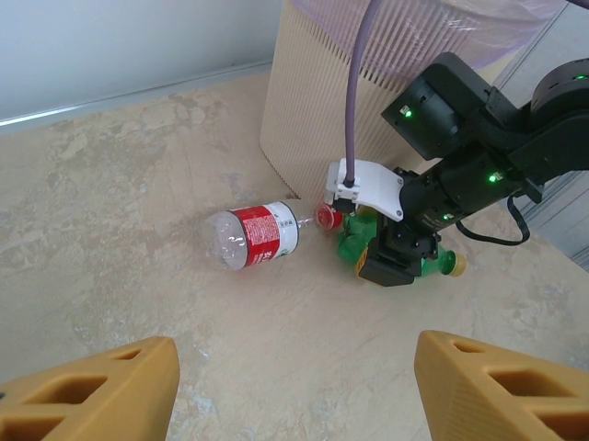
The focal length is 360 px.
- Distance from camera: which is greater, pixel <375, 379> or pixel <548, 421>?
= pixel <375, 379>
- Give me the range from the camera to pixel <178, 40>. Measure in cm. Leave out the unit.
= 62.5
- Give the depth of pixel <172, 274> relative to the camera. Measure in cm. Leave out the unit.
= 37.5
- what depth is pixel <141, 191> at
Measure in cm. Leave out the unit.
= 43.2
